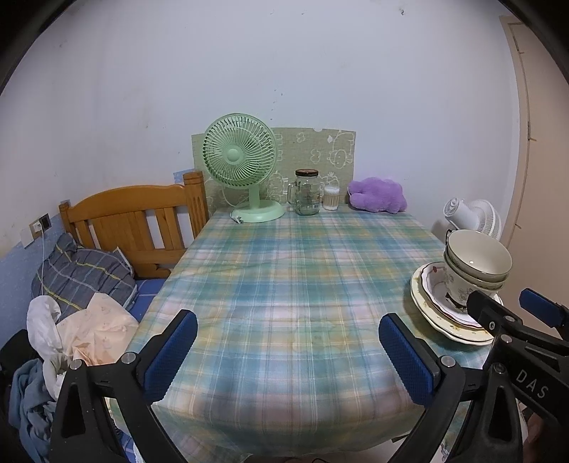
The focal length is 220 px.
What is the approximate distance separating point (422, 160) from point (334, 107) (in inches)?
16.35

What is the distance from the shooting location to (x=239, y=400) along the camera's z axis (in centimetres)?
20.3

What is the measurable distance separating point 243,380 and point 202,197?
67.8cm

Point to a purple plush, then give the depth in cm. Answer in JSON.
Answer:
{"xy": [377, 195], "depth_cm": 70.0}

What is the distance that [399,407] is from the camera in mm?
180

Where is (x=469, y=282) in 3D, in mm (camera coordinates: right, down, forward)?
(252, 47, 220)

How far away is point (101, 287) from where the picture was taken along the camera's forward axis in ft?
2.059

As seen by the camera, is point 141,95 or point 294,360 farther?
point 141,95

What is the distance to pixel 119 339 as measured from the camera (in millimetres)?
412

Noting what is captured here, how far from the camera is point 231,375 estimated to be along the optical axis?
0.233 metres

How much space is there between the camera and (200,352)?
0.260m

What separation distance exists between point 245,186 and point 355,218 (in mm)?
352

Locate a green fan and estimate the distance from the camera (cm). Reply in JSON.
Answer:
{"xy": [242, 160], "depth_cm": 51.9}

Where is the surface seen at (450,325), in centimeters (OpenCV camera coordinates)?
(22.8, 10.7, 22.8)

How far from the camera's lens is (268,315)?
0.326 metres

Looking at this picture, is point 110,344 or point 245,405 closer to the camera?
point 245,405

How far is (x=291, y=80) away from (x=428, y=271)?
2.293ft

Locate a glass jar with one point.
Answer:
(306,192)

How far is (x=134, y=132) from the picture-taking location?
24.57 inches

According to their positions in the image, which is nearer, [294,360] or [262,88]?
[294,360]
